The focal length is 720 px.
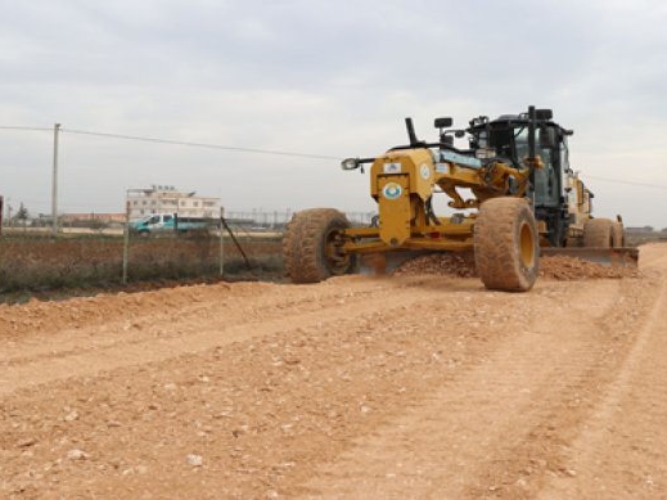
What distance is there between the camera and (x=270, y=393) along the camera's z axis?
16.3 feet

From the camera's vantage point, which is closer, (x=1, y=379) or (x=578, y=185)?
(x=1, y=379)

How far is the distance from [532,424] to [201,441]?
1987 millimetres

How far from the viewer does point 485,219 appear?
1070cm

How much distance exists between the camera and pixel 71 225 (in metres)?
35.8

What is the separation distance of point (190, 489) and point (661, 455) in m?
2.51

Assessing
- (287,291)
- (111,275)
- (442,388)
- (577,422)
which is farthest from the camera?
(111,275)

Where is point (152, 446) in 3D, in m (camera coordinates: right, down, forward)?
(-0.98, 1.07, 3.93)

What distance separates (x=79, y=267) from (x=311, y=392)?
1064 cm

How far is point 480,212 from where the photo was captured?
10.9 metres

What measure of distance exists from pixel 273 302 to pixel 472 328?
3076 mm

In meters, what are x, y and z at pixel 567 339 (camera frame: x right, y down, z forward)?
(2.40, 0.92, 7.29)

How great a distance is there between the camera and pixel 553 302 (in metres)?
9.89

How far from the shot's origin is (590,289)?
11737mm

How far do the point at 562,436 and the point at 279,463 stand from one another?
5.42 ft

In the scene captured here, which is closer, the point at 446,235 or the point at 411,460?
the point at 411,460

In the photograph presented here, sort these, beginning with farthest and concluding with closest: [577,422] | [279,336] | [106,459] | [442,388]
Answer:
1. [279,336]
2. [442,388]
3. [577,422]
4. [106,459]

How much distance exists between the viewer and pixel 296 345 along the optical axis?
6598 mm

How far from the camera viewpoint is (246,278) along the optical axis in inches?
682

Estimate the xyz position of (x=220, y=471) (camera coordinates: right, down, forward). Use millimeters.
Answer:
(-565, 1106, 3599)

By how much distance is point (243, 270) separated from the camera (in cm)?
1856

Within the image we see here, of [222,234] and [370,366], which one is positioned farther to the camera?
[222,234]

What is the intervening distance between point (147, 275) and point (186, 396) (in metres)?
11.2
